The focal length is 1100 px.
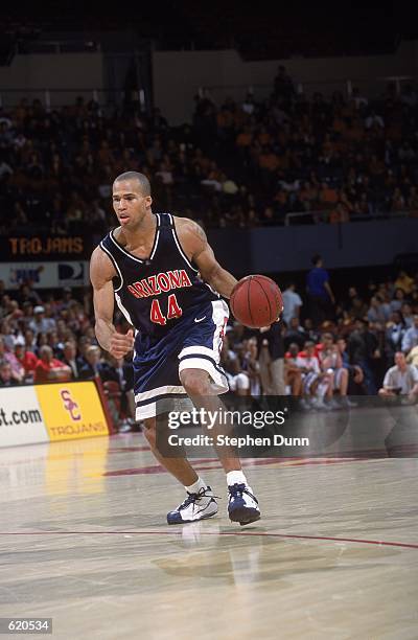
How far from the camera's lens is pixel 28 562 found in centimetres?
582

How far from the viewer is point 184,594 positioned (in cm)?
475

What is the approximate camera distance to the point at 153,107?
3006 centimetres

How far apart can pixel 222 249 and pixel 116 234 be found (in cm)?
1720

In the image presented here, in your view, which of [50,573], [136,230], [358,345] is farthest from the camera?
[358,345]

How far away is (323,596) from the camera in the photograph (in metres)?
4.57

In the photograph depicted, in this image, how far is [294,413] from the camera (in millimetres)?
18266

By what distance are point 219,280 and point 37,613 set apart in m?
3.03

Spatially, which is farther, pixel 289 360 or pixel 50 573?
pixel 289 360

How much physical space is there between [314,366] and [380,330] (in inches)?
95.4

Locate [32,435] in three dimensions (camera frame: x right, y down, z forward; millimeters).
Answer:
(-2672, 1752, 16750)

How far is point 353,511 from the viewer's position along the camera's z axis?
276 inches

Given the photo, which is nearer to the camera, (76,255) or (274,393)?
(274,393)

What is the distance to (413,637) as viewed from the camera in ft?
12.6

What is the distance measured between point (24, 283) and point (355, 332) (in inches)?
253

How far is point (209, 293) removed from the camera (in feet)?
23.6

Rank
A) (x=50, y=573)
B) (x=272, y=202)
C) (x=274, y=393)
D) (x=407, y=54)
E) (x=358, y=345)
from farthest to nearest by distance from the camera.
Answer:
(x=407, y=54) → (x=272, y=202) → (x=358, y=345) → (x=274, y=393) → (x=50, y=573)

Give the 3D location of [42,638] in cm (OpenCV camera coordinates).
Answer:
(-62, 119, 411)

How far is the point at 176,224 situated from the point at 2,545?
228cm

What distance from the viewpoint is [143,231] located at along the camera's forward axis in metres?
7.06

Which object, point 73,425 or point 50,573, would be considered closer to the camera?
point 50,573

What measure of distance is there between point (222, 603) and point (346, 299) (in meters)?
22.6

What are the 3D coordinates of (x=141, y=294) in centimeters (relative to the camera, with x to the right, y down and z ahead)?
(-43, -16, 703)
